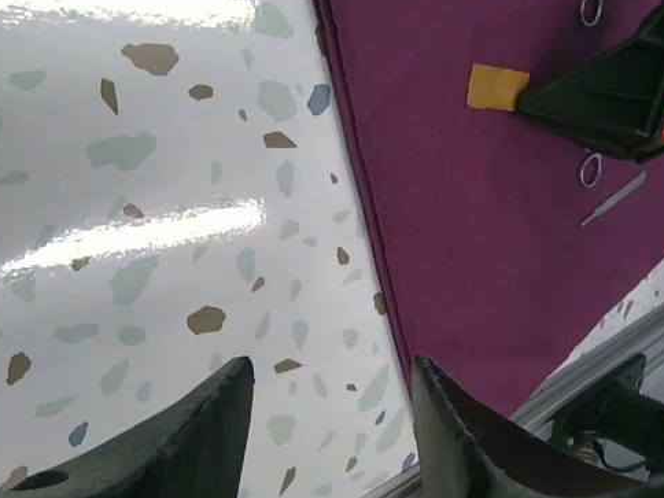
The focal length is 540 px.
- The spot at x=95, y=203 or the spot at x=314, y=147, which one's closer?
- the spot at x=95, y=203
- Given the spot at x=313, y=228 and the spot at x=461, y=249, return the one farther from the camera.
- the spot at x=461, y=249
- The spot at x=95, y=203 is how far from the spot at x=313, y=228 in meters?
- 0.106 metres
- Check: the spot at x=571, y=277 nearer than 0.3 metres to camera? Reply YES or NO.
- NO
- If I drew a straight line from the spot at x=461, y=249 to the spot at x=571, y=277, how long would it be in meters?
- 0.173 metres
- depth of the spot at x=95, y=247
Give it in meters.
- 0.213 metres
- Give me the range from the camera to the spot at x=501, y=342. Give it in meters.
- 0.416 metres
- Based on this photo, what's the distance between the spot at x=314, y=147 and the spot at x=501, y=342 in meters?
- 0.242 metres
